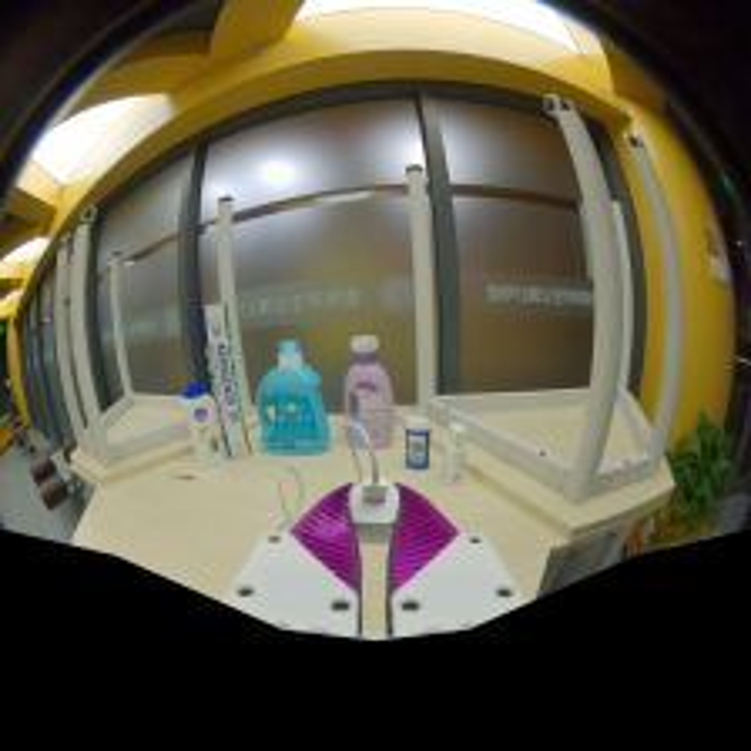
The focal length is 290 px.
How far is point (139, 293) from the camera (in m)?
1.026
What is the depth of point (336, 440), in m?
0.773
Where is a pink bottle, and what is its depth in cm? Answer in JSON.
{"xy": [370, 397], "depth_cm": 68.9}
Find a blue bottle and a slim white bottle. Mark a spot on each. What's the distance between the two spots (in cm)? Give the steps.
Blue bottle: pixel (300, 427), depth ≈ 68.7 cm
Slim white bottle: pixel (202, 414), depth ≈ 60.8 cm
Difference across the image ≈ 23.1 cm
Depth difference = 68.7 − 60.8 = 7.9 cm
Total distance = √(difference across the image² + depth difference²) = √(23.1² + 7.9²) = 24.4 cm
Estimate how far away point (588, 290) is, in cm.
86.1
